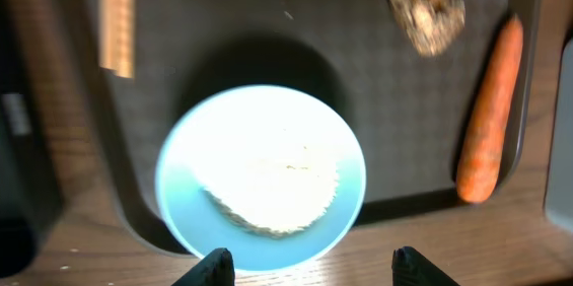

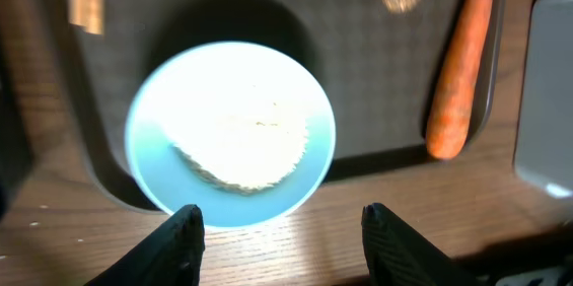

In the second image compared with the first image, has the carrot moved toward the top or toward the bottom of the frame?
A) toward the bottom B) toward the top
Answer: B
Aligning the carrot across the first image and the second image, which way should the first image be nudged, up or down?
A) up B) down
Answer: A
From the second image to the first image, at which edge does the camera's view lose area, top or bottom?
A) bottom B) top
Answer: A
